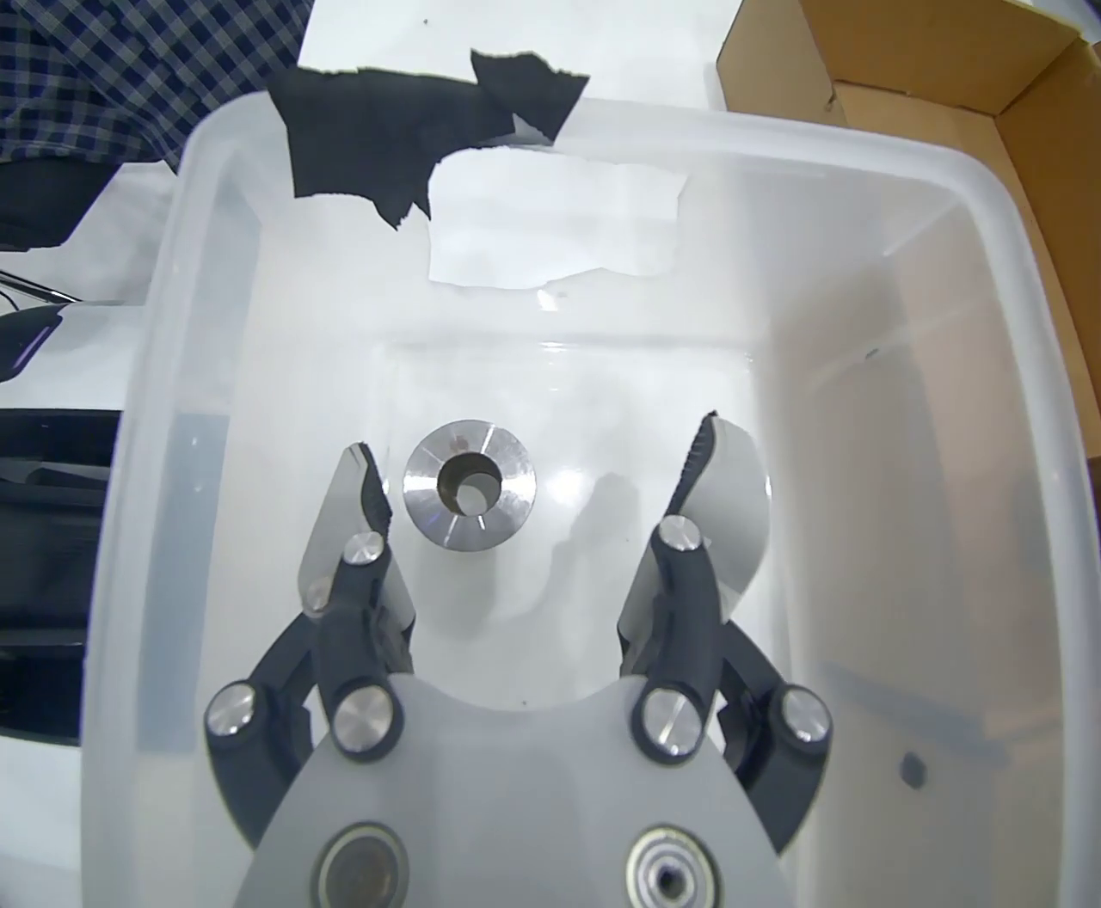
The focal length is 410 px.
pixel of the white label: (x=550, y=224)
